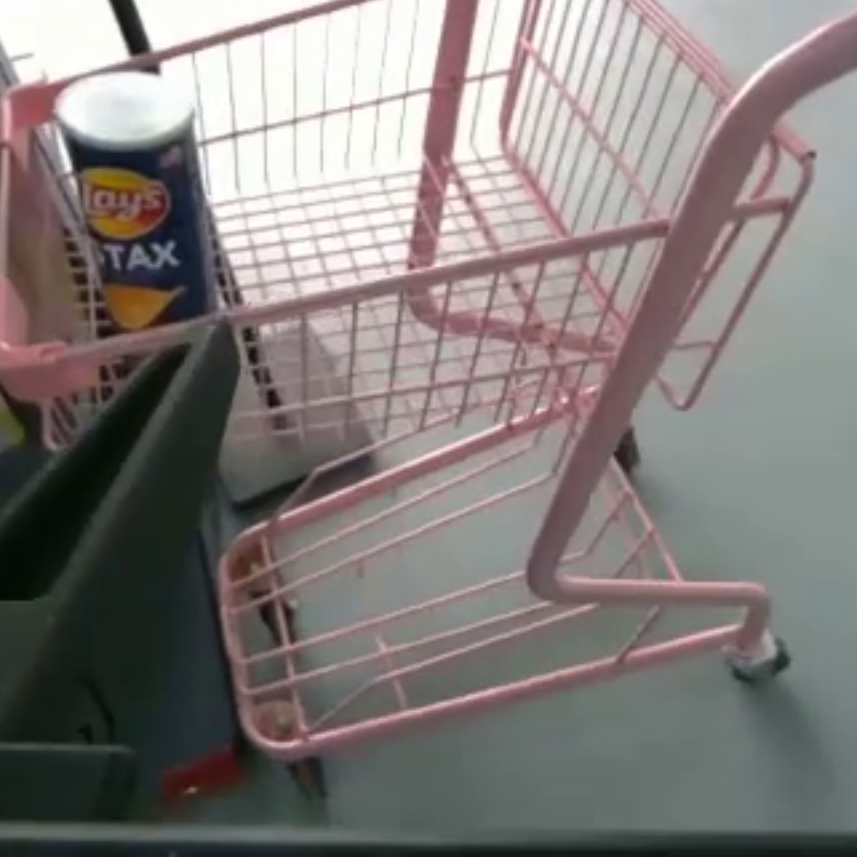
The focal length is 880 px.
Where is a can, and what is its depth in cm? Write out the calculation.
Location: (121, 110)
Edges: (81, 210), (198, 184)
Size in pixels = √((198 - 81)² + (210 - 184)²) = 120 px
Actual size ≈ 6.3 cm
Depth = focal length × actual size / size in pixels = 880 × 6.3 / 120 = 46.2 cm
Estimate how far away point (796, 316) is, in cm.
148.0
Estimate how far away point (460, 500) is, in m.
1.243
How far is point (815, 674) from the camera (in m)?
1.083
